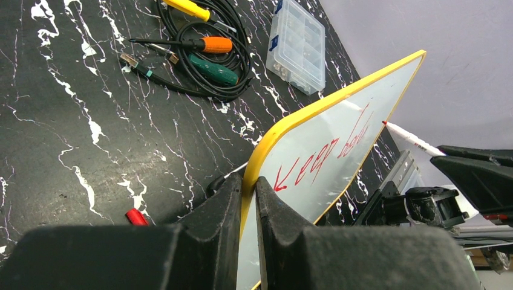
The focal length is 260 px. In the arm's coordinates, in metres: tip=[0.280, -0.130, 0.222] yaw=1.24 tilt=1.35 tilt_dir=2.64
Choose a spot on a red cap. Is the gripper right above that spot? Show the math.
Red cap: at (134, 214)
Spot straight below the gripper: (247, 178)
Gap right in the picture ~ -0.011 m
Gap up in the picture ~ 0.004 m
Picture right, in the arm's axes = (cos(yaw), sin(yaw)) = (cos(1.24), sin(1.24)) = (0.325, 0.946)
Picture up, in the arm's axes = (-sin(yaw), cos(yaw)) = (-0.946, 0.325)
Move = gap right * picture right + gap up * picture up = -0.011 * (0.325, 0.946) + 0.004 * (-0.946, 0.325) = (-0.007, -0.009) m
Target = tip + move = (0.280, -0.130) + (-0.007, -0.009) = (0.273, -0.139) m
Distance to move = sqrt((-0.007)**2 + (-0.009)**2) = 0.011 m
Lined up (within 0.02 m)? 0.011 < 0.02, so yes
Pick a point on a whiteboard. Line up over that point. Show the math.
Whiteboard: at (310, 152)
Spot straight below the gripper: (247, 178)
Gap right in the picture ~ 0.056 m
Gap up in the picture ~ 0.030 m
Picture right, in the arm's axes = (cos(yaw), sin(yaw)) = (cos(1.24), sin(1.24)) = (0.325, 0.946)
Picture up, in the arm's axes = (-sin(yaw), cos(yaw)) = (-0.946, 0.325)
Move = gap right * picture right + gap up * picture up = 0.056 * (0.325, 0.946) + 0.030 * (-0.946, 0.325) = (-0.010, 0.063) m
Target = tip + move = (0.280, -0.130) + (-0.010, 0.063) = (0.270, -0.067) m
Distance to move = sqrt((-0.010)**2 + 0.063**2) = 0.064 m
Lined up already (within 0.02 m)? 0.064 >= 0.02, so no
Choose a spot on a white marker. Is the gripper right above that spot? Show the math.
White marker: at (430, 149)
Spot straight below the gripper: (247, 178)
Gap right in the picture ~ 0.239 m
Gap up in the picture ~ 0.070 m
Picture right, in the arm's axes = (cos(yaw), sin(yaw)) = (cos(1.24), sin(1.24)) = (0.325, 0.946)
Picture up, in the arm's axes = (-sin(yaw), cos(yaw)) = (-0.946, 0.325)
Move = gap right * picture right + gap up * picture up = 0.239 * (0.325, 0.946) + 0.070 * (-0.946, 0.325) = (0.011, 0.249) m
Target = tip + move = (0.280, -0.130) + (0.011, 0.249) = (0.291, 0.119) m
Distance to move = sqrt(0.011**2 + 0.249**2) = 0.249 m
Lined up (within 0.02 m)? 0.249 >= 0.02, so no
